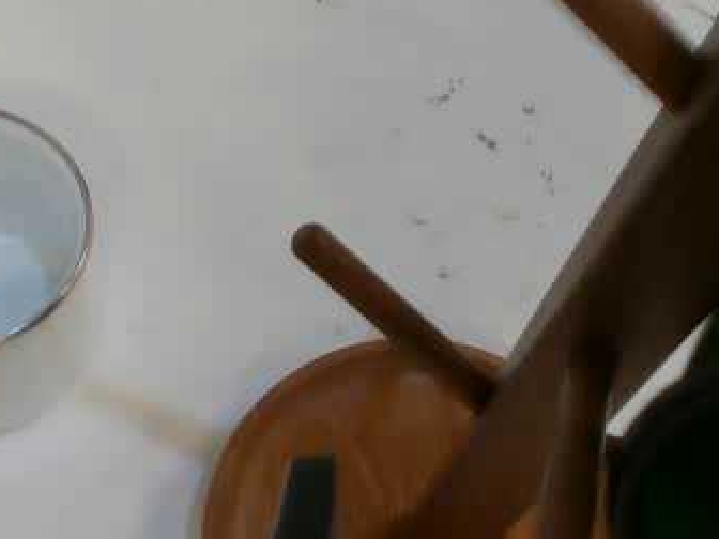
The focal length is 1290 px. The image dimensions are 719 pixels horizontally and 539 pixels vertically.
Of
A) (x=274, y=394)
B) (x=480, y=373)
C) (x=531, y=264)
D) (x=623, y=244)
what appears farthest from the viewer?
(x=531, y=264)

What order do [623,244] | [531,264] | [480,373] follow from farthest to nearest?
[531,264] → [480,373] → [623,244]

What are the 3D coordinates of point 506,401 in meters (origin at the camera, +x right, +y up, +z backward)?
(0.030, -0.027, -0.266)

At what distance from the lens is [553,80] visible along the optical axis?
54.9 cm

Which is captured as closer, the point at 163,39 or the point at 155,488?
the point at 155,488

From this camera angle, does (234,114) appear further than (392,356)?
Yes

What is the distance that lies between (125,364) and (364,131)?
0.138 meters

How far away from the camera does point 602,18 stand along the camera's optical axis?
169 millimetres

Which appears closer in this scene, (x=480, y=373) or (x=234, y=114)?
(x=480, y=373)

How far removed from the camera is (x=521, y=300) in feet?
1.630

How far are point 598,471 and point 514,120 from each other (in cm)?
34.3

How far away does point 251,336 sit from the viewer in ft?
1.565

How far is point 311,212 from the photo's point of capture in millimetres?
505

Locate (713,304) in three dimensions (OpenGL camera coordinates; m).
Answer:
(0.057, -0.006, -0.206)

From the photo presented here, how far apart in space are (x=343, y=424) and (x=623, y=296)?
23.8 cm

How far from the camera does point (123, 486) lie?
17.52 inches

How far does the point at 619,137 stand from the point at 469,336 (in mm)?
116

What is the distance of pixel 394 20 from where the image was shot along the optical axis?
55.5 centimetres

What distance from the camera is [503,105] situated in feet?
1.771

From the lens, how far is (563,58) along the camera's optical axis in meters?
0.555

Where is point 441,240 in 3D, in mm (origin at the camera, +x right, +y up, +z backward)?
(32, 11, -506)

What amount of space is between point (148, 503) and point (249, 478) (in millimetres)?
40

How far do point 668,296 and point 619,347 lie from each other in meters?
0.021
